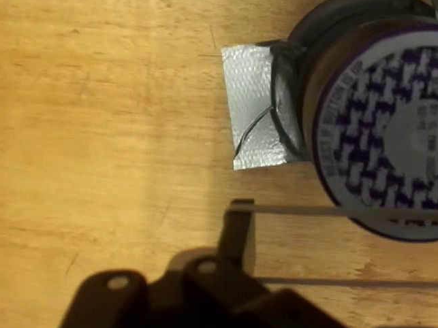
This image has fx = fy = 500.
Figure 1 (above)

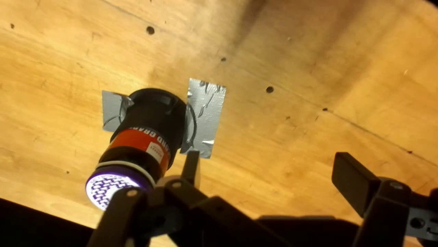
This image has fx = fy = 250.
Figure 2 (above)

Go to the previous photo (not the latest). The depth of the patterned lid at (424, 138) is 14.5 centimeters.
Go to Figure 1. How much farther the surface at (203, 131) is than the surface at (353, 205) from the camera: 13.4 centimeters.
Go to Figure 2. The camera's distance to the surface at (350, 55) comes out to 29.1 centimeters.
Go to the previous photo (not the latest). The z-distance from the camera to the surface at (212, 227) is 30.2 centimeters.
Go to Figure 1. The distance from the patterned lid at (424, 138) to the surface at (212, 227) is 17.7 centimeters.
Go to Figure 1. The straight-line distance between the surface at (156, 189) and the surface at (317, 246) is 10.1 centimeters.
